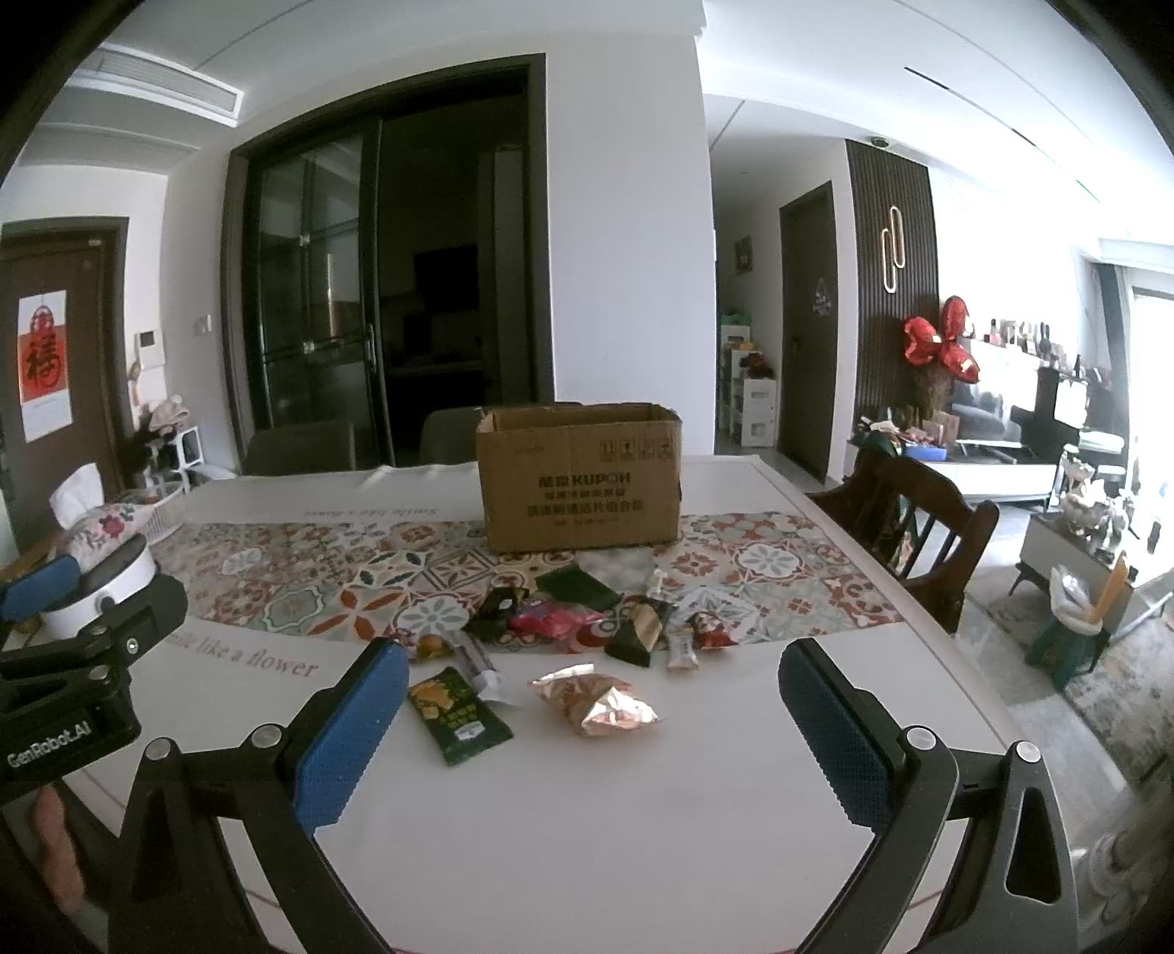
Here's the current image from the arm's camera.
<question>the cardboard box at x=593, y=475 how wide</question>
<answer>9.0 inches</answer>
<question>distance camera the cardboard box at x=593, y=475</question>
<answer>20.0 inches</answer>
